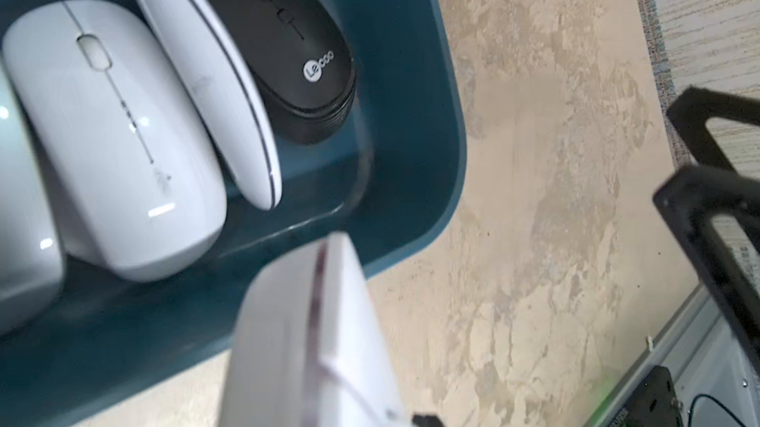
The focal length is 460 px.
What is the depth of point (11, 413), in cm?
13.3
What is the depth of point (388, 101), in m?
0.260
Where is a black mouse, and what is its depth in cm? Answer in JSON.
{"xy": [288, 37], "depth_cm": 21.6}
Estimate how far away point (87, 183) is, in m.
0.160
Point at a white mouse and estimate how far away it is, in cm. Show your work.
Position in the image: (141, 209)
Edges: (74, 0), (165, 276)
Size in pixels = √((165 − 74)² + (276 − 0)²) = 291 px
Physical size ≈ 10.4 cm
Depth = focal length × physical size ÷ size in pixels = 460 × 10.4 ÷ 291 = 16.4 cm
